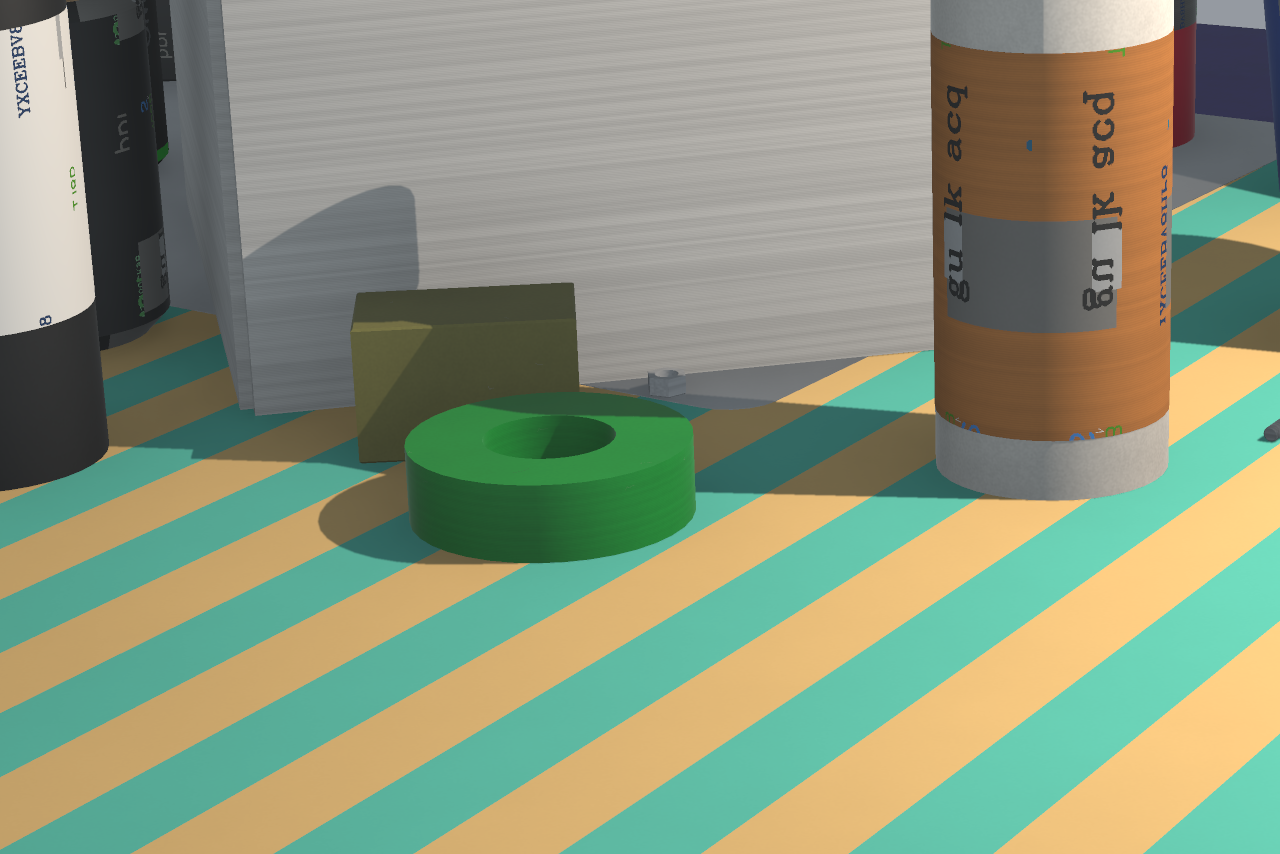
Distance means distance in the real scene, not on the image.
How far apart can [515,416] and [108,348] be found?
18.1 centimetres

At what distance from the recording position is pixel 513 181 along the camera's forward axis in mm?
856

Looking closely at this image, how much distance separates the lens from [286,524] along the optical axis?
78.2 centimetres

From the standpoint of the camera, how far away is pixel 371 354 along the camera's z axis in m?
0.812

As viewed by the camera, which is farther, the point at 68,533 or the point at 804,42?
the point at 804,42

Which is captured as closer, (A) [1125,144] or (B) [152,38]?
(A) [1125,144]

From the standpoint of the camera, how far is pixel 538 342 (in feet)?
2.667

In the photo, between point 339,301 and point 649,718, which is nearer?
point 649,718

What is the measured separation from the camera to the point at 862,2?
2.818ft

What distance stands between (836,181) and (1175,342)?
0.344ft

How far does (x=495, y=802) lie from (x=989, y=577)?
0.499 ft

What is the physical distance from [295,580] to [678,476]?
9.3 cm

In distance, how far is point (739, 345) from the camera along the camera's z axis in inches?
34.72

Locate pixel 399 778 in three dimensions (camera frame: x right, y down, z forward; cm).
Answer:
(-4.7, 6.9, 64.1)

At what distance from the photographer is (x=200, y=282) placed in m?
0.987

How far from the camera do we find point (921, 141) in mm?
874

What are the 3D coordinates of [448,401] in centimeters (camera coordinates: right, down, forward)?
(-4.8, -0.6, 81.7)
